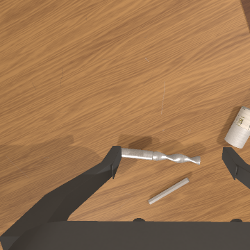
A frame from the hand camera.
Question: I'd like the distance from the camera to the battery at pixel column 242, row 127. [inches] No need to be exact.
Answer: 9 in

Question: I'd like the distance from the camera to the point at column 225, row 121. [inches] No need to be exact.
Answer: 10 in

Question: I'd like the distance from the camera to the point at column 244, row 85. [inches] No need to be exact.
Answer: 9 in

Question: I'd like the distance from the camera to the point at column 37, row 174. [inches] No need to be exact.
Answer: 14 in

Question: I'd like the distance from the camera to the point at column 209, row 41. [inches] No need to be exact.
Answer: 9 in

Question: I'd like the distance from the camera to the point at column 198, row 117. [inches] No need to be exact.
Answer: 10 in

